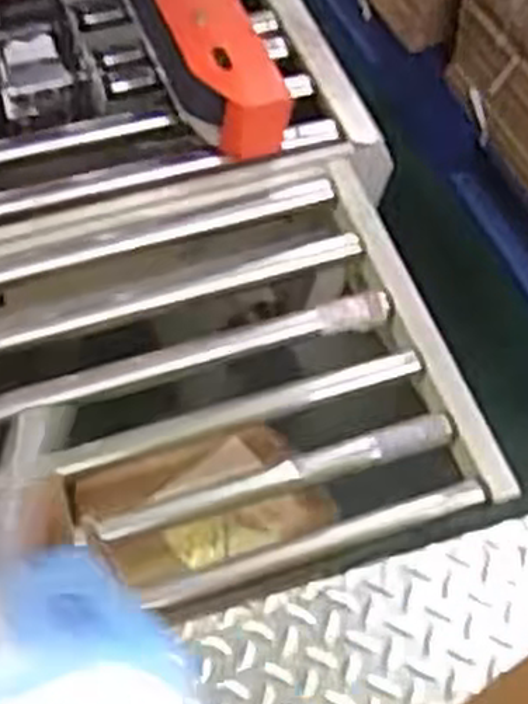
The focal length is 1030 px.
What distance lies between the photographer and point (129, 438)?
97.6 cm

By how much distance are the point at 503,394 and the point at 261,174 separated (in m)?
0.660

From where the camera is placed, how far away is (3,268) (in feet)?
3.396

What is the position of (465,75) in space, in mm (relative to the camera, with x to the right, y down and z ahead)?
(297, -415, 1622)

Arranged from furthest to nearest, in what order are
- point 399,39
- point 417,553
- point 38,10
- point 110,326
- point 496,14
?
point 399,39 → point 496,14 → point 38,10 → point 110,326 → point 417,553

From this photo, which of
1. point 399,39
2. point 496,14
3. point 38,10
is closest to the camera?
point 38,10

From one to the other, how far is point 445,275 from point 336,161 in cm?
61.2

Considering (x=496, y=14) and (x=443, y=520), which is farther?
(x=496, y=14)

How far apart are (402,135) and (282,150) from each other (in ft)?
2.175

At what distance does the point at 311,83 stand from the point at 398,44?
57.7 centimetres

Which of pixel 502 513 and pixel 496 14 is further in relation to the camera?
pixel 496 14

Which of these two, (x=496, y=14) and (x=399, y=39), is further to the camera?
(x=399, y=39)

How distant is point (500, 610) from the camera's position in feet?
3.033

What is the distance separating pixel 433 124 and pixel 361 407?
2.526 feet

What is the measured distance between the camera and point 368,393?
43.11 inches

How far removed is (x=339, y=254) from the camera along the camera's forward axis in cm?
110.6

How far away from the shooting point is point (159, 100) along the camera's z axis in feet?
3.919

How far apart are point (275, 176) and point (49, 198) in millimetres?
249

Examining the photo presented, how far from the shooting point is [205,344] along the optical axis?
1.035 meters

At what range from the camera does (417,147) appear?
1767 millimetres

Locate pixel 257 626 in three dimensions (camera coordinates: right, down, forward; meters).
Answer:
(-0.006, 0.242, 0.899)

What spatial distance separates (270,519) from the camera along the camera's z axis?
1.131 m

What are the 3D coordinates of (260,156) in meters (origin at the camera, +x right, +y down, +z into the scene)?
(-0.006, -0.215, 1.155)
